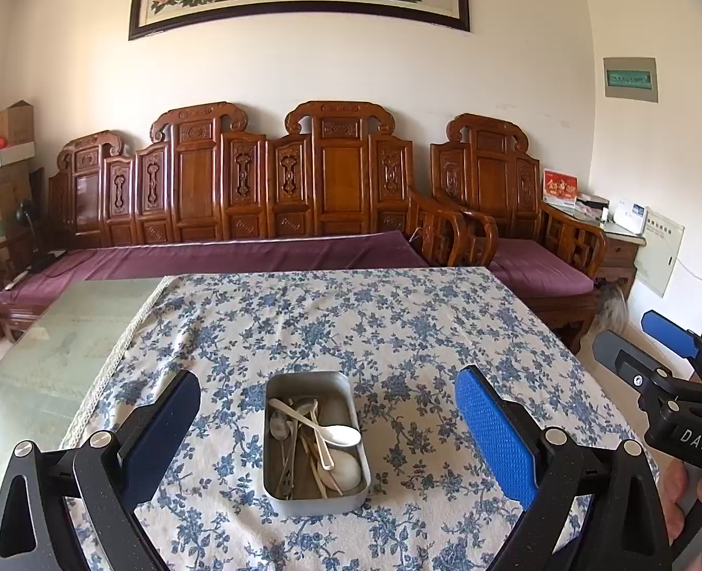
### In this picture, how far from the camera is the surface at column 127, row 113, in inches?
47.0 in

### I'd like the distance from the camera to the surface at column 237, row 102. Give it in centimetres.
129.3 cm

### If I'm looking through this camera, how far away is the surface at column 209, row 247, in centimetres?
133.1 cm

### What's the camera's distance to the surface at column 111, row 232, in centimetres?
133.7 cm

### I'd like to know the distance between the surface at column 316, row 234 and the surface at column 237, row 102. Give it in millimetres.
776 mm

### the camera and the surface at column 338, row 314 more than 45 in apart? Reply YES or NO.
NO

